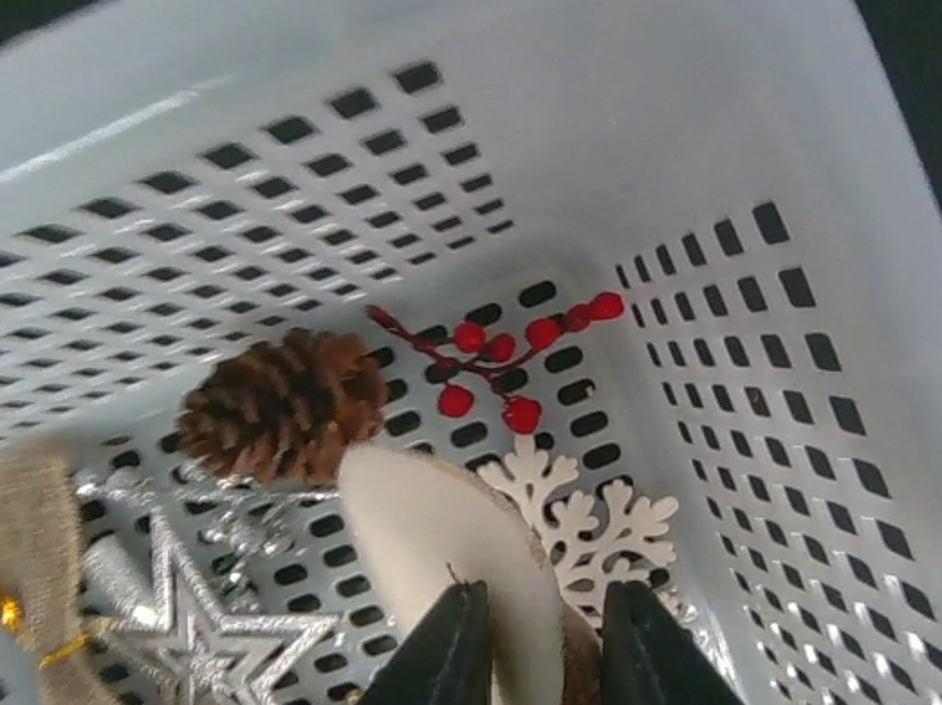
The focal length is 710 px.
the burlap bow along-axis distance ahead of gripper (millimeters) = 80
the white snowflake at column 612, row 543 along-axis distance ahead of gripper (millimeters) = 81
the silver star along-axis distance ahead of gripper (millimeters) = 68
planar gripper move to the silver star (millimeters; use signs: + is right and down) = (-91, +86)
the white snowflake at column 612, row 543 lateral displacement from the jaws (millimeters; positive means right) = +19
the burlap bow lateral offset from the jaws (millimeters; count right as positive) = -142
